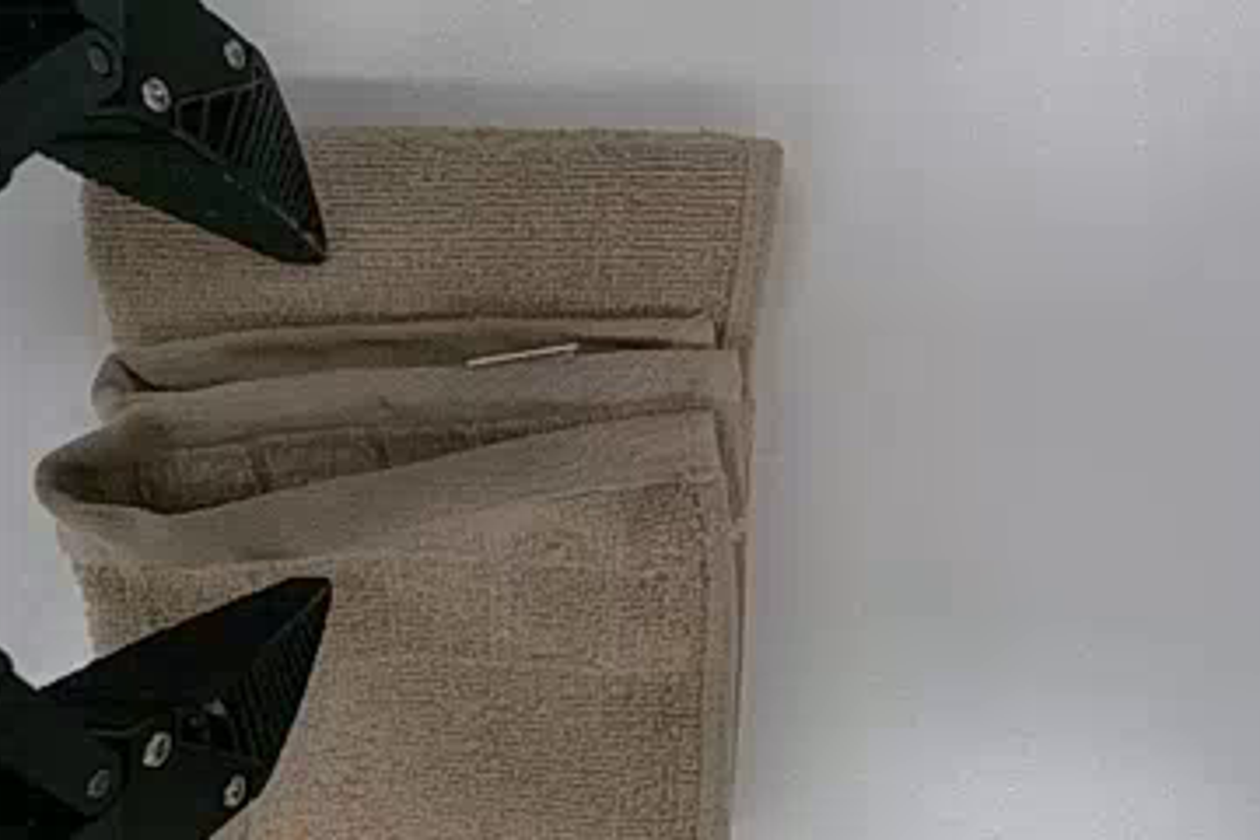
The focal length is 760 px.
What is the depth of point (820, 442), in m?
0.217
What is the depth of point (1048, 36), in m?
0.191
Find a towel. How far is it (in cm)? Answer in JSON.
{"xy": [544, 684], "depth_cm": 21.3}
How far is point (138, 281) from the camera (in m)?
0.196
